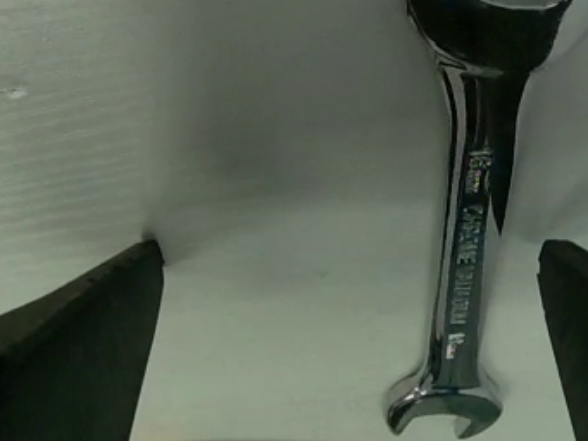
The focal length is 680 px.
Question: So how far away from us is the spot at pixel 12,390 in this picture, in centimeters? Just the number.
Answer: 9.0

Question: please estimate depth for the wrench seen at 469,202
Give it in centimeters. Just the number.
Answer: 13.7

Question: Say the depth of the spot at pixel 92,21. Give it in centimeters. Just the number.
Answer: 11.1

